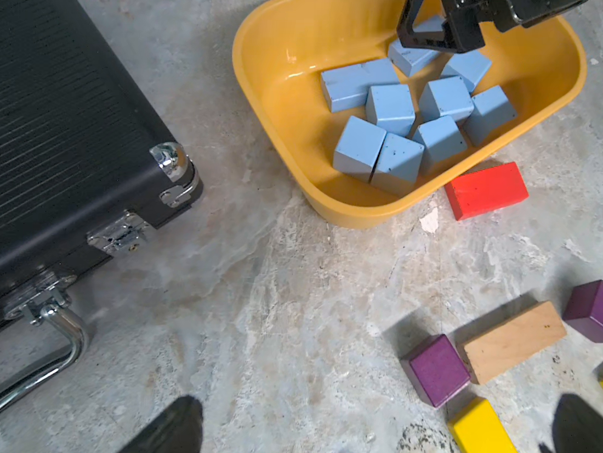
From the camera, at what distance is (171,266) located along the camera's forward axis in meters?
0.28

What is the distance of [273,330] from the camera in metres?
0.26

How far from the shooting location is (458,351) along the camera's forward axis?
247 millimetres

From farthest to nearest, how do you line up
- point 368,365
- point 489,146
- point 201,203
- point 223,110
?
1. point 223,110
2. point 201,203
3. point 368,365
4. point 489,146

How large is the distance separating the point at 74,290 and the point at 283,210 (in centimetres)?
13.7

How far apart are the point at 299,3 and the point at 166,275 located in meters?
0.20

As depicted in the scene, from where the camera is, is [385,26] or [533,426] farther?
[385,26]

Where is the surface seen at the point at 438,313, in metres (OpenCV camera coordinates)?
(0.100, 0.059, 0.257)

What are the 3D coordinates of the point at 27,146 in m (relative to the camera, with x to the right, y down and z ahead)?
(-0.144, -0.042, 0.232)

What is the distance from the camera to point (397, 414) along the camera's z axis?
24.2 cm

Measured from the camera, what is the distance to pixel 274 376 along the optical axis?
0.25 metres

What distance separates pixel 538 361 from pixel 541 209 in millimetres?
112

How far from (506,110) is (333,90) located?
14.2 cm

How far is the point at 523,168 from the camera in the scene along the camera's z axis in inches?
11.19

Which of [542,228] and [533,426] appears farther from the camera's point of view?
[542,228]

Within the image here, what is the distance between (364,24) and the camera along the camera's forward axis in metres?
0.31

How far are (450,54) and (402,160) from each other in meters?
0.14

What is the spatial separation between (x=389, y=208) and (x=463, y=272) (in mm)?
97

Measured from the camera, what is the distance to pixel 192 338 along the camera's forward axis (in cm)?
26.2

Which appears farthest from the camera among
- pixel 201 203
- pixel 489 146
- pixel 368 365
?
pixel 201 203

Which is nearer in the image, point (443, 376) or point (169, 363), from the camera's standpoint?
point (443, 376)

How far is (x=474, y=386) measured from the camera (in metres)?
0.24

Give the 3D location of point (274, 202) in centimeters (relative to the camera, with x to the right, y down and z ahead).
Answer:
(-1.8, -1.7, 28.5)
